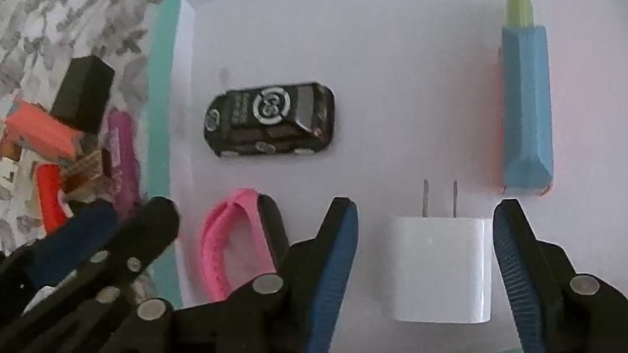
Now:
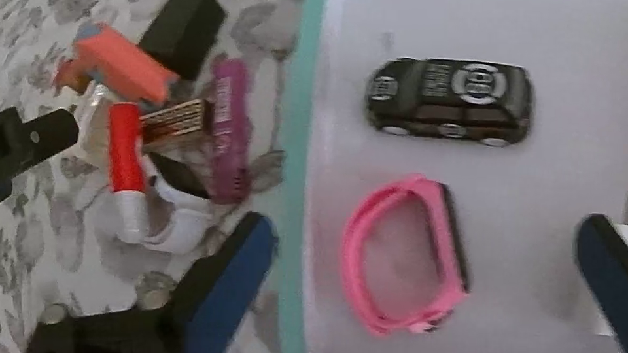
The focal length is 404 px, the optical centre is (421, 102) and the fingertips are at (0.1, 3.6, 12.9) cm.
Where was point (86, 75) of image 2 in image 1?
[18, 145]
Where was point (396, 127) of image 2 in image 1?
[228, 151]
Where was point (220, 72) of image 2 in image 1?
[112, 124]
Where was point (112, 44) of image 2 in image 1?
[30, 116]
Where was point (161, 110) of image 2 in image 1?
[75, 164]
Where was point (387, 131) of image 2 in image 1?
[224, 155]
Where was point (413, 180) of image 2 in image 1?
[236, 195]
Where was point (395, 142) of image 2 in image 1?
[233, 163]
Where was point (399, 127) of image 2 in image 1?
[230, 150]
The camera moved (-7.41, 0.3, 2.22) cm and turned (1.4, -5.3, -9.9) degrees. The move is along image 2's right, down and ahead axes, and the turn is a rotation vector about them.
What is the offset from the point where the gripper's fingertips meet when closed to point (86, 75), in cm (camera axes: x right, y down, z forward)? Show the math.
Same point in image 1: (18, 145)
Lens distortion: too large to triangulate
Depth ≈ 21.6 cm
Right of the camera ≈ -24.1 cm
Down from the camera ≈ -2.0 cm
Offset = (right, down, depth) − fingertips = (-24.1, -2.0, 21.6) − (0.1, 3.6, 12.9) = (-24.2, -5.6, 8.7) cm
If I closed now, would that point be between the fingertips? no
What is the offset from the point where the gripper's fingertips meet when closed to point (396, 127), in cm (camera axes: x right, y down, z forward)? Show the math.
Same point in image 1: (228, 151)
Lens distortion: too large to triangulate
Depth ≈ 17.5 cm
Right of the camera = (x − centre x) × depth ÷ focal length = (396 − 421) × 17.5 ÷ 404 = -1.1 cm
Down from the camera = (y − centre y) × depth ÷ focal length = (127 − 102) × 17.5 ÷ 404 = 1.1 cm
Offset = (right, down, depth) − fingertips = (-1.1, 1.1, 17.5) − (0.1, 3.6, 12.9) = (-1.2, -2.5, 4.6) cm
If I closed now, would that point be between the fingertips? no
